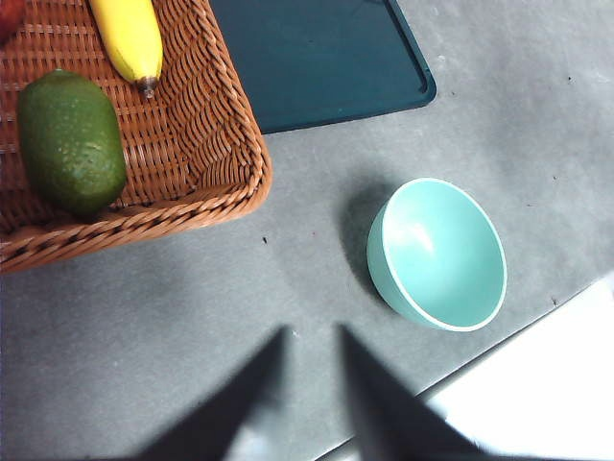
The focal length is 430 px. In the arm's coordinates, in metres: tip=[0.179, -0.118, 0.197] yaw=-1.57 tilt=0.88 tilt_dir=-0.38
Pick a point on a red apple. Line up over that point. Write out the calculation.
Red apple: at (13, 21)
Spot straight below the gripper: (197, 392)
Gap right in the image ≈ -0.140 m
Gap up in the image ≈ 0.194 m
Image right, in the arm's axes = (cos(yaw), sin(yaw)) = (cos(-1.57), sin(-1.57)) = (0.001, -1.000)
Image up, in the arm's axes = (-sin(yaw), cos(yaw)) = (1.000, 0.001)
Move = gap right × image right + gap up × image up = -0.140 × (0.001, -1.000) + 0.194 × (1.000, 0.001) = (0.194, 0.140) m
Goal = tip + move = (0.179, -0.118) + (0.194, 0.140) = (0.373, 0.022) m
Length of the move = √(0.194² + 0.140²) = 0.239 m
Lined up before moving (within 0.02 m)? 0.239 ≥ 0.02, so no
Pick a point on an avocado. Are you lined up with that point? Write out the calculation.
Avocado: at (67, 120)
Spot straight below the gripper: (197, 392)
Gap right in the image ≈ -0.094 m
Gap up in the image ≈ 0.122 m
Image right, in the arm's axes = (cos(yaw), sin(yaw)) = (cos(-1.57), sin(-1.57)) = (0.001, -1.000)
Image up, in the arm's axes = (-sin(yaw), cos(yaw)) = (1.000, 0.001)
Move = gap right × image right + gap up × image up = -0.094 × (0.001, -1.000) + 0.122 × (1.000, 0.001) = (0.122, 0.094) m
Goal = tip + move = (0.179, -0.118) + (0.122, 0.094) = (0.301, -0.024) m
Length of the move = √(0.122² + 0.094²) = 0.154 m
Lined up (within 0.02 m)? 0.154 ≥ 0.02, so no
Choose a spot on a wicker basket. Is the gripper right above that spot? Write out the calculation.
Wicker basket: at (195, 149)
Spot straight below the gripper: (197, 392)
Gap right in the image ≈ -0.025 m
Gap up in the image ≈ 0.155 m
Image right, in the arm's axes = (cos(yaw), sin(yaw)) = (cos(-1.57), sin(-1.57)) = (0.001, -1.000)
Image up, in the arm's axes = (-sin(yaw), cos(yaw)) = (1.000, 0.001)
Move = gap right × image right + gap up × image up = -0.025 × (0.001, -1.000) + 0.155 × (1.000, 0.001) = (0.155, 0.025) m
Goal = tip + move = (0.179, -0.118) + (0.155, 0.025) = (0.334, -0.093) m
Length of the move = √(0.155² + 0.025²) = 0.157 m
Lined up (within 0.02 m)? 0.157 ≥ 0.02, so no
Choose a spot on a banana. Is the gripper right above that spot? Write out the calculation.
Banana: at (127, 23)
Spot straight below the gripper: (197, 392)
Gap right in the image ≈ -0.080 m
Gap up in the image ≈ 0.213 m
Image right, in the arm's axes = (cos(yaw), sin(yaw)) = (cos(-1.57), sin(-1.57)) = (0.001, -1.000)
Image up, in the arm's axes = (-sin(yaw), cos(yaw)) = (1.000, 0.001)
Move = gap right × image right + gap up × image up = -0.080 × (0.001, -1.000) + 0.213 × (1.000, 0.001) = (0.213, 0.080) m
Goal = tip + move = (0.179, -0.118) + (0.213, 0.080) = (0.392, -0.038) m
Length of the move = √(0.213² + 0.080²) = 0.228 m
Lined up (within 0.02 m)? 0.228 ≥ 0.02, so no
